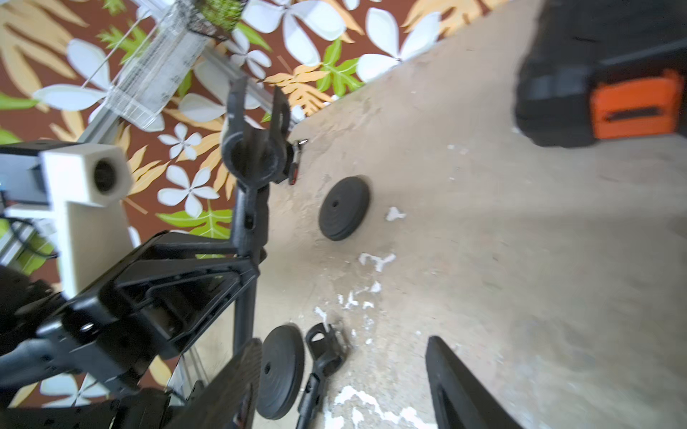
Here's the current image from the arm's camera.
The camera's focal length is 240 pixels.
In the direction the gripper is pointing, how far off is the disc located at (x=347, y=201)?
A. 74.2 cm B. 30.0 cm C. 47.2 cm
B
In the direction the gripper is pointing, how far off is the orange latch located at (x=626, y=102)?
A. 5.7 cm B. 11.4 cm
B
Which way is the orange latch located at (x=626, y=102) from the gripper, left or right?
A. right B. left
A
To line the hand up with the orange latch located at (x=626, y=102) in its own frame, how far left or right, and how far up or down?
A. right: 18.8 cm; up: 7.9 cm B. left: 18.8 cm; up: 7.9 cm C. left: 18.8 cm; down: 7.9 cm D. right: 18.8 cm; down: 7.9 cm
A
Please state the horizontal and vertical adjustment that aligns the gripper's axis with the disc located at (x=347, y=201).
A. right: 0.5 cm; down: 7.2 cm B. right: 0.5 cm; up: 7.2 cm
A
